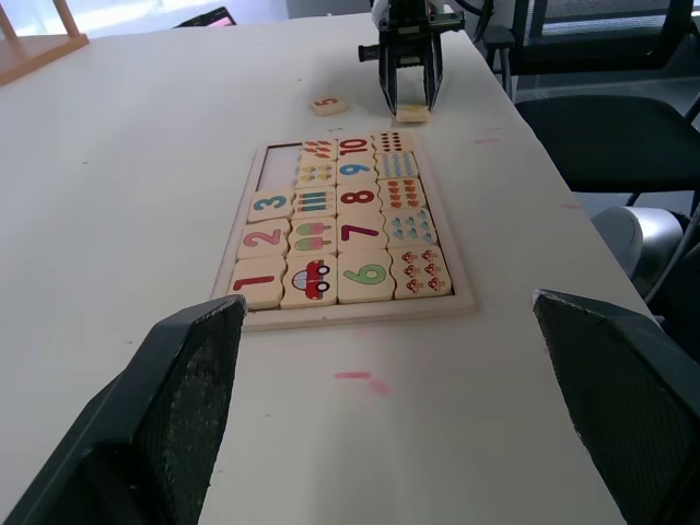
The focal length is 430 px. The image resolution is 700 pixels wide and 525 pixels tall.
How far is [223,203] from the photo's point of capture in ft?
0.980

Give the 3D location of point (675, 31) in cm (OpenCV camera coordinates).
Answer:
(84.9, -60.1, 111.6)

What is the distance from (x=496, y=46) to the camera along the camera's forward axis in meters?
1.053

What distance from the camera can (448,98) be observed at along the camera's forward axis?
40.2 cm

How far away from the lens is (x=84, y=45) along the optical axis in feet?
2.359

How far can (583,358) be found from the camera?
0.083 m

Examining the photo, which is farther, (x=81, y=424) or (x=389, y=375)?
(x=389, y=375)

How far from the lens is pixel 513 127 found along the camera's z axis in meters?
0.349

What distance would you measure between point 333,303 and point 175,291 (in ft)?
0.300

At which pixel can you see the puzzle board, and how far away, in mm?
[350, 313], 207 mm

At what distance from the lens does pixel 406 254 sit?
233 millimetres

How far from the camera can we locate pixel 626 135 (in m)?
0.957

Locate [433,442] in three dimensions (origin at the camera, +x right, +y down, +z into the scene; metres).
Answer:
(0.030, 0.069, 0.160)

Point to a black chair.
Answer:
[613,120]

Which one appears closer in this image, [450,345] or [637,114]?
[450,345]

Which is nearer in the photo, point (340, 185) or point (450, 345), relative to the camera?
point (450, 345)

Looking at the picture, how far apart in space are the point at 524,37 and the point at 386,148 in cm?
116.9

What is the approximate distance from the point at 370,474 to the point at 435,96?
12.92 inches

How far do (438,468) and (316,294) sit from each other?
97 mm
